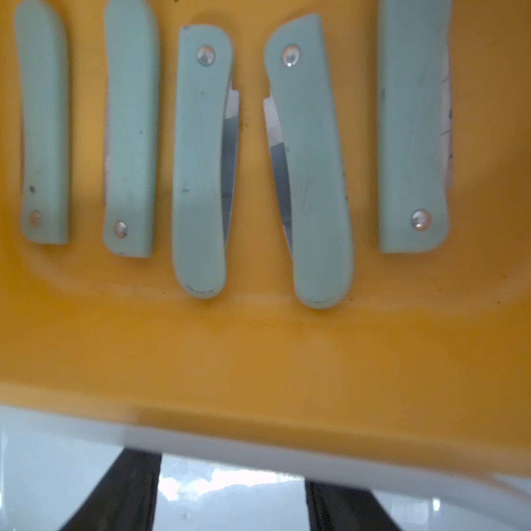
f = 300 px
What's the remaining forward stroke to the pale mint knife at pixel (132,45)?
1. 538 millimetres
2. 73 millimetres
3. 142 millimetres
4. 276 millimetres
2

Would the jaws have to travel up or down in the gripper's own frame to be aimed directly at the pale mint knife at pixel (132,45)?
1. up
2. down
1

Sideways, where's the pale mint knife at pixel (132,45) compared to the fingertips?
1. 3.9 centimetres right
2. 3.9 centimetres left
2

